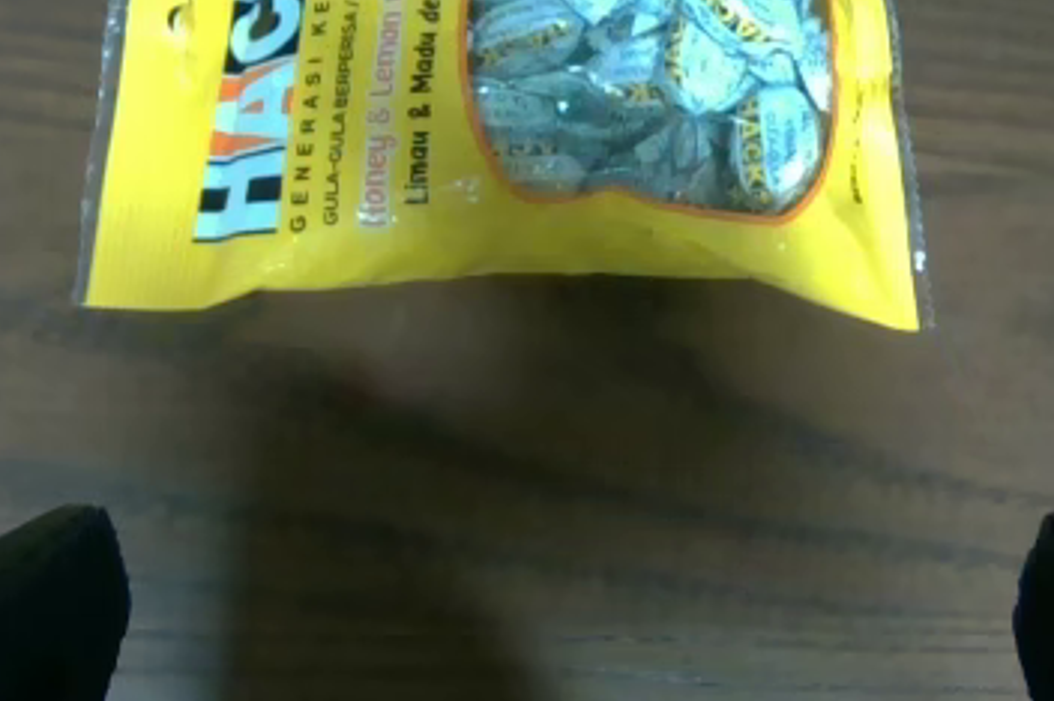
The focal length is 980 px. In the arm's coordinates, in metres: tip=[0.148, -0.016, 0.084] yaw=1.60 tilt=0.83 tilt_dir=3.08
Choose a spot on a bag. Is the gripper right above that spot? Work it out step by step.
Bag: at (480, 64)
Spot straight below the gripper: (510, 576)
Offset right in the image ≈ -0.009 m
Offset up in the image ≈ 0.091 m
Image right, in the arm's axes = (cos(yaw), sin(yaw)) = (cos(1.60), sin(1.60)) = (-0.029, 1.000)
Image up, in the arm's axes = (-sin(yaw), cos(yaw)) = (-1.000, -0.029)
Move = offset right × image right + offset up × image up = -0.009 × (-0.029, 1.000) + 0.091 × (-1.000, -0.029) = (-0.091, -0.012) m
Target = tip + move = (0.148, -0.016) + (-0.091, -0.012) = (0.057, -0.028) m
Length of the move = √((-0.091)² + (-0.012)²) = 0.092 m
Lined up (within 0.02 m)? 0.092 ≥ 0.02, so no
